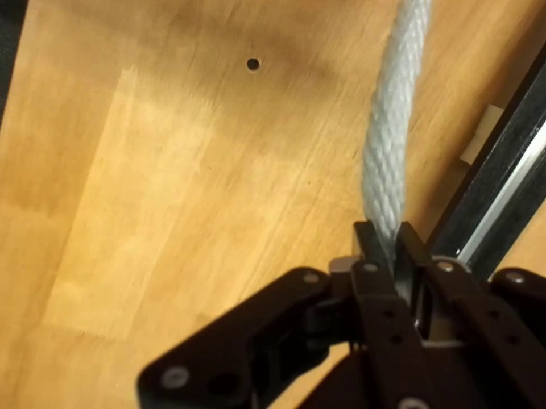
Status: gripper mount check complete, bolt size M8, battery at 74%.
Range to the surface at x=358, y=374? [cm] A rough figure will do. 9 centimetres
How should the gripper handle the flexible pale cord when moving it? Keep a firm grip and move it slowly so that it doesn't slip or snag.
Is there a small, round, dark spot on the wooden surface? Yes, there is a small, round, dark spot on the wood.
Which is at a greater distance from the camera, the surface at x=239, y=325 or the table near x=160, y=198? The table near x=160, y=198
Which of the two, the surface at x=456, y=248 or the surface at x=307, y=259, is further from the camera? The surface at x=307, y=259
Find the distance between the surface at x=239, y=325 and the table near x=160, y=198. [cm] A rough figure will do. 28 centimetres
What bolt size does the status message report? M8
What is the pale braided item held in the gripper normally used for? It is a rope, normally used for tying, pulling or securing things.
